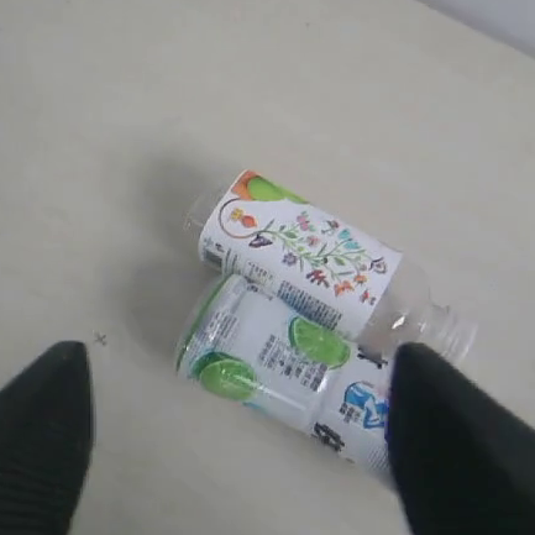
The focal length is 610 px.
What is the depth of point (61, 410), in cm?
9.9
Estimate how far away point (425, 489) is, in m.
0.100
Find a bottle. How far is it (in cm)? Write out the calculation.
Location: (349, 283)
Edges: (308, 318), (356, 230)
Size in the image = √((356 − 308)² + (318 − 230)²) = 100 px
Real size ≈ 6.0 cm
Distance = focal length × real size / size in the image = 610 × 6.0 / 100 = 36.6 cm
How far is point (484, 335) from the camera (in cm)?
40.2
